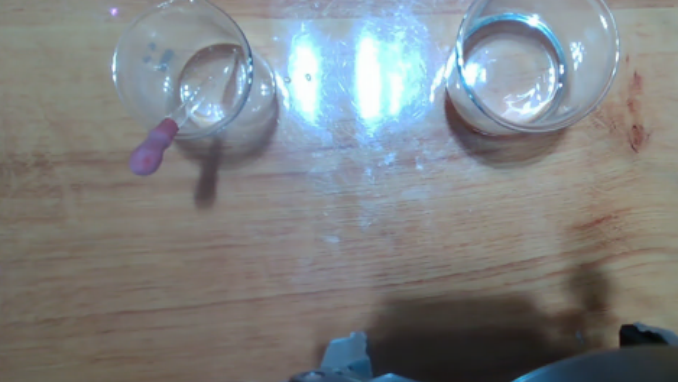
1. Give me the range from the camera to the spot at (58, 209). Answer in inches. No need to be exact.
Around 17 inches.
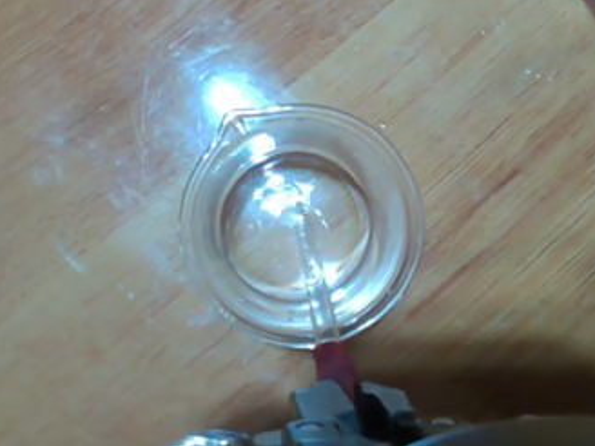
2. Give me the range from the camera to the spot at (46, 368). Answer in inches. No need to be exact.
Around 13 inches.
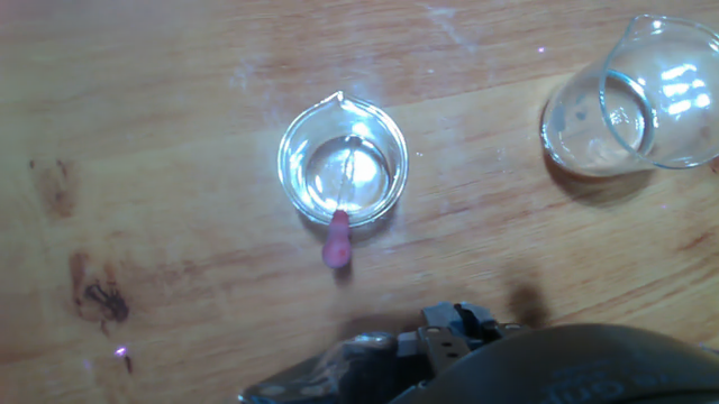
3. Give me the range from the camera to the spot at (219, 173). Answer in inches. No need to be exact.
Around 14 inches.
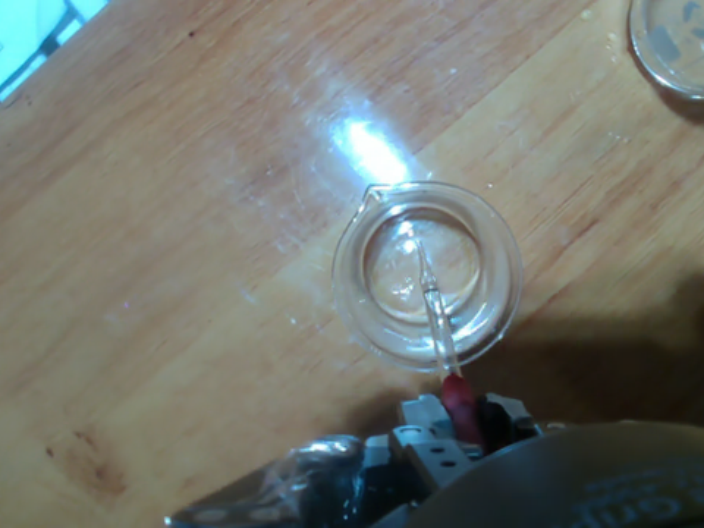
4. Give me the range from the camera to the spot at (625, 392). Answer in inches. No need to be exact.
Around 13 inches.
